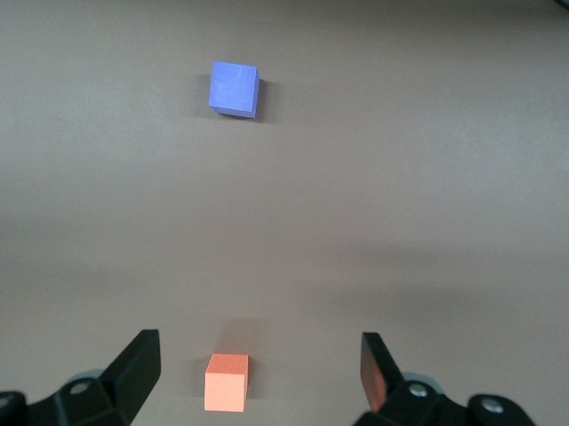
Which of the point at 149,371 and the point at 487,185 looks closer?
the point at 149,371

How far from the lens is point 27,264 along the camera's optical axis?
0.552 m

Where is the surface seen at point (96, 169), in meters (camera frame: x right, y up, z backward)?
(-0.297, 0.070, -0.534)

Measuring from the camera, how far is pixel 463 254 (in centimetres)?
56.4

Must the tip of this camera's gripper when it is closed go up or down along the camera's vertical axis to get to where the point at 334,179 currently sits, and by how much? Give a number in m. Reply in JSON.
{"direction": "up", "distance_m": 0.115}

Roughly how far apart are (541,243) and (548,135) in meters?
0.176

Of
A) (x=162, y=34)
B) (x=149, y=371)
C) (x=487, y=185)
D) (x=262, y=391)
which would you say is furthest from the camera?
(x=262, y=391)

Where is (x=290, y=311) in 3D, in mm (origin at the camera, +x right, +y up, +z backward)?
(6, -162, -572)

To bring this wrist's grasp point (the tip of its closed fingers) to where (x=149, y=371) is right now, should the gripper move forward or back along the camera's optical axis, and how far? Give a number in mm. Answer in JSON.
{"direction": "back", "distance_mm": 24}

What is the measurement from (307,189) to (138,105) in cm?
29.0

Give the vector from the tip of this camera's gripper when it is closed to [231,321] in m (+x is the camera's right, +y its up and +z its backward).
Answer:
(-0.081, -0.119, -0.409)

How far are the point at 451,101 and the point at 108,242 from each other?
0.585 m

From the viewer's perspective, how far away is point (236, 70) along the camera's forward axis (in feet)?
1.515

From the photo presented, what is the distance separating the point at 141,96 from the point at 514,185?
604 millimetres

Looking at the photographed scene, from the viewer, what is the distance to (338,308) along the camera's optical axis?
1.877 feet

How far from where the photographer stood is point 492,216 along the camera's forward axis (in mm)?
556

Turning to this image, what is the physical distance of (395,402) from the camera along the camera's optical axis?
0.100m

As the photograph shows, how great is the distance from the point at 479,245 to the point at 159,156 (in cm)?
53.5

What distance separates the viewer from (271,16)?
1.674 feet

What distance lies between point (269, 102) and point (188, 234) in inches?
9.59

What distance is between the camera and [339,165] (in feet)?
1.774

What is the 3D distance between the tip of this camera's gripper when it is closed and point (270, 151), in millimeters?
404

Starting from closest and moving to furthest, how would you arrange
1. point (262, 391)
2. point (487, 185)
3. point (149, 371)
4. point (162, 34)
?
point (149, 371) < point (162, 34) < point (487, 185) < point (262, 391)

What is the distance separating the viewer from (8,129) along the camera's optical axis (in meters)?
0.523

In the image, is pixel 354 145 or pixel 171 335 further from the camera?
pixel 171 335

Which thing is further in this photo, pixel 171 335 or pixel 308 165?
pixel 171 335

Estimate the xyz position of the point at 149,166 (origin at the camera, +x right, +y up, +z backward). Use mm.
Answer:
(-214, 75, -535)
